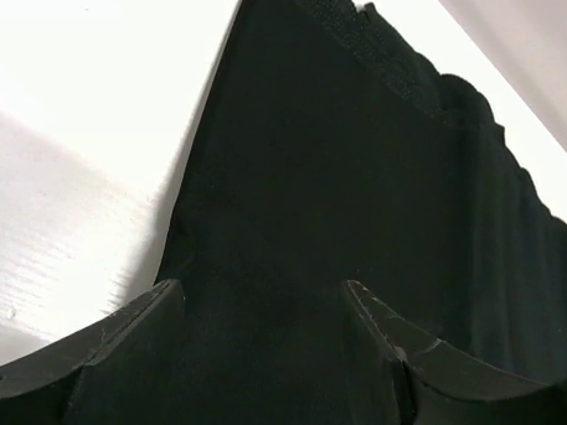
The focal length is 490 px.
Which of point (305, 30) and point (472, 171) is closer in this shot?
point (305, 30)

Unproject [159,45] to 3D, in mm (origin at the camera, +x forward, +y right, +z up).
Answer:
(268, -67, 91)

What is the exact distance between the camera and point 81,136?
22.4 centimetres

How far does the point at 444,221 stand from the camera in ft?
1.25

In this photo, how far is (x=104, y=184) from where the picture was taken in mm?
225

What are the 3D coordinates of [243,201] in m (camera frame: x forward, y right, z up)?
(0.265, -0.022, 0.006)

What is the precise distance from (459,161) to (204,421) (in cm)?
30.8

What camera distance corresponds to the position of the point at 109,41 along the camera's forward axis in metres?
0.25

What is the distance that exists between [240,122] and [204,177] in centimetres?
4.6

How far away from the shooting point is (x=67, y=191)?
21.3 cm

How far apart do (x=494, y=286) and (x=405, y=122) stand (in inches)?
5.97

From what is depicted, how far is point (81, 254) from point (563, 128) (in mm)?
645

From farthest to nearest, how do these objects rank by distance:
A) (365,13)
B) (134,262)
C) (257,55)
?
(365,13) → (257,55) → (134,262)

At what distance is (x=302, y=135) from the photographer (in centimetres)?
31.1

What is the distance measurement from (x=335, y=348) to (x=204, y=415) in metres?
0.09

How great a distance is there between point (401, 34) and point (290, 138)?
0.680ft

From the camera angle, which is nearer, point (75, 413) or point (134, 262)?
point (75, 413)

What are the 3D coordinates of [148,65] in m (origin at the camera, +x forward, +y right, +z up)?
(0.259, -0.071, 0.077)

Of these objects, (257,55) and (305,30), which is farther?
(305,30)

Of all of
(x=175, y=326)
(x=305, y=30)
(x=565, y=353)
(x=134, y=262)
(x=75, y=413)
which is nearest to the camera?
(x=75, y=413)

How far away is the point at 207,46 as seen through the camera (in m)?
0.29

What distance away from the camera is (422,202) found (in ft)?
1.22

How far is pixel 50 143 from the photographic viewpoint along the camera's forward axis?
0.704 feet
